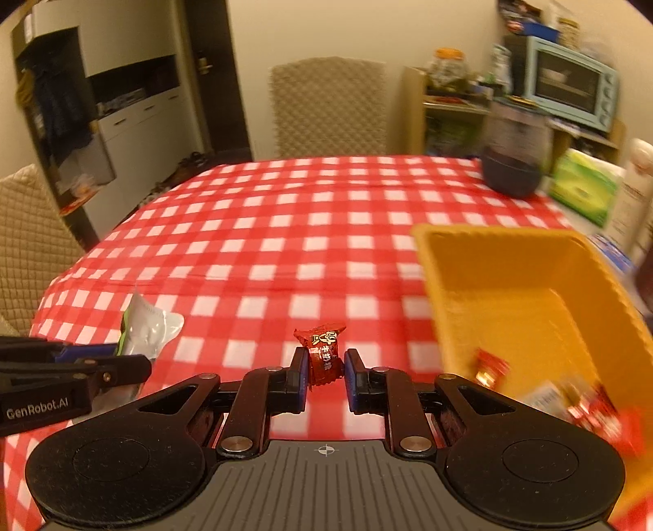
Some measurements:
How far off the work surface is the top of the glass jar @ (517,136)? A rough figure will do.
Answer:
The top of the glass jar @ (517,136) is 15 cm above the work surface.
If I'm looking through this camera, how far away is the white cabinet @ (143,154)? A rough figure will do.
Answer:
The white cabinet @ (143,154) is at a depth of 203 cm.
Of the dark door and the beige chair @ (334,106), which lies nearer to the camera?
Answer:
Between the beige chair @ (334,106) and the dark door, the nearer to the camera turns out to be the beige chair.
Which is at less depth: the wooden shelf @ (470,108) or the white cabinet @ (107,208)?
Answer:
Looking at the wooden shelf @ (470,108) and the white cabinet @ (107,208), what sits nearer the lens is the wooden shelf.
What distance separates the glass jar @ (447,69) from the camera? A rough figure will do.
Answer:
The estimated depth of the glass jar @ (447,69) from the camera is 85 cm.
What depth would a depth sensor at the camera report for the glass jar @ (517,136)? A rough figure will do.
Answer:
Relative to the camera, the glass jar @ (517,136) sits at a depth of 37 cm.
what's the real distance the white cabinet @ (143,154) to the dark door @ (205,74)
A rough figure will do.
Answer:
The vector from the white cabinet @ (143,154) to the dark door @ (205,74) has a length of 112 cm.
